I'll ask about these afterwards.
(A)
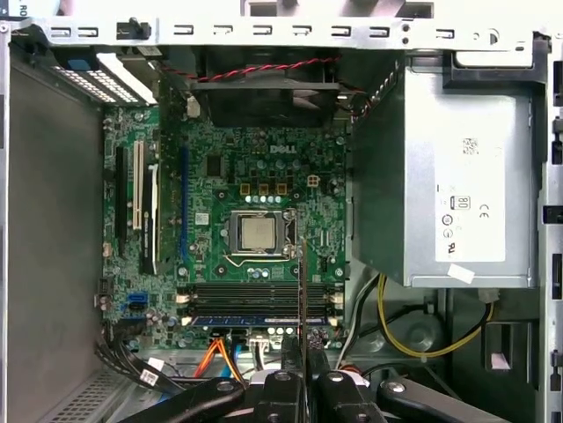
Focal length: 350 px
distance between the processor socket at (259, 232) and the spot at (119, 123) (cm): 17.9
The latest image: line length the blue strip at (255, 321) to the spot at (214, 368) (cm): 5.5
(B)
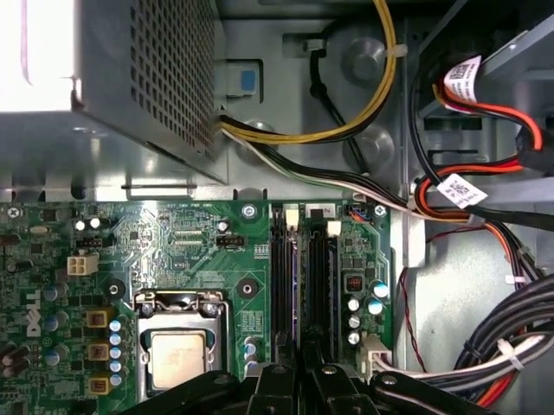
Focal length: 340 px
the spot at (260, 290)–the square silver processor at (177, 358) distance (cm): 5.8
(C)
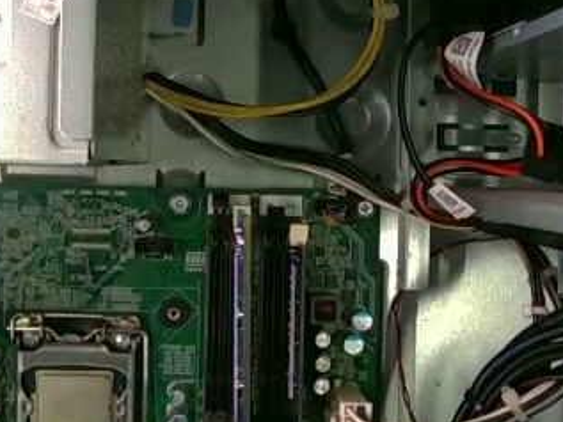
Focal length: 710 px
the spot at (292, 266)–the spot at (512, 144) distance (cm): 10.4
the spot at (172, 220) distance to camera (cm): 27.4
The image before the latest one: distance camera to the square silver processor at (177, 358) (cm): 18.5
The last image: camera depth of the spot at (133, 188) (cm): 27.2
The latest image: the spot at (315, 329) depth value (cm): 27.6
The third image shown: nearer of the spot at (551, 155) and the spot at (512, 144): spot at (551, 155)
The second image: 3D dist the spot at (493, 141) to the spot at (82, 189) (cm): 23.9
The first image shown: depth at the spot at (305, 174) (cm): 35.0
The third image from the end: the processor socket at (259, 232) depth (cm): 34.4
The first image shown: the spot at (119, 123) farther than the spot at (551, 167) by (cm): 14.9
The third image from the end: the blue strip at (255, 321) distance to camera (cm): 33.1
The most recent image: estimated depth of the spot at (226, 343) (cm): 27.7
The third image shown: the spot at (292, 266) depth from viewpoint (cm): 26.5
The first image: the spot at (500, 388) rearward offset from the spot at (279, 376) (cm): 13.4
